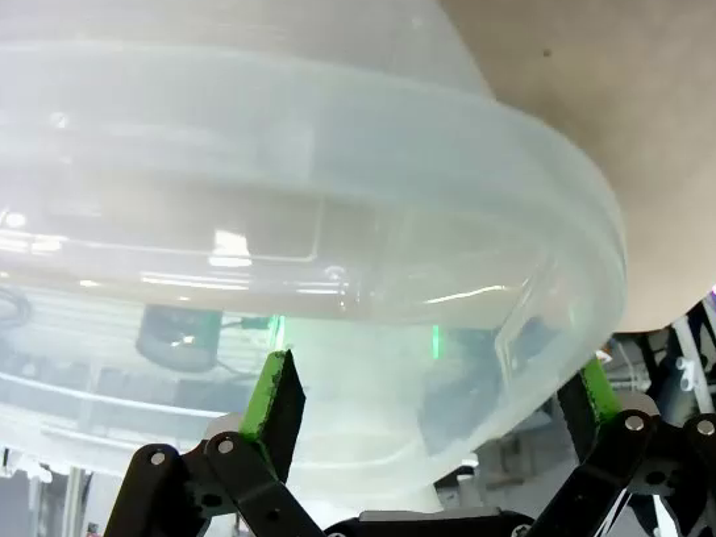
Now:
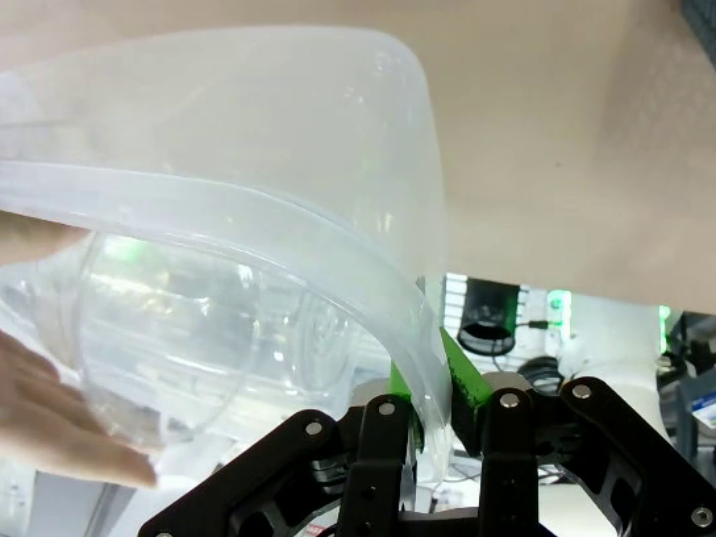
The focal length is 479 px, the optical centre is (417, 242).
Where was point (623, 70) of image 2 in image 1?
out of view
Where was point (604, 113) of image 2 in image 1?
out of view
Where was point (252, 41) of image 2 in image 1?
out of view
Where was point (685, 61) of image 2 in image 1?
out of view
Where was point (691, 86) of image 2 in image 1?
out of view
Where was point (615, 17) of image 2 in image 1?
out of view
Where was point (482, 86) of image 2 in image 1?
out of view
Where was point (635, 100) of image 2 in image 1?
out of view
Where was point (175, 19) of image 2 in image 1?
out of view
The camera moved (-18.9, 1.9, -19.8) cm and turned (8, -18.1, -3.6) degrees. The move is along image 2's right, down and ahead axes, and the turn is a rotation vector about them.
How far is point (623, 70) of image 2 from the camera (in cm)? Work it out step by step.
In image 1: out of view, so can't triangulate
Estimated depth ≈ 29.3 cm
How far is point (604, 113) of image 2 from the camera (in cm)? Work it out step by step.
In image 1: out of view, so can't triangulate
Estimated depth ≈ 31.9 cm
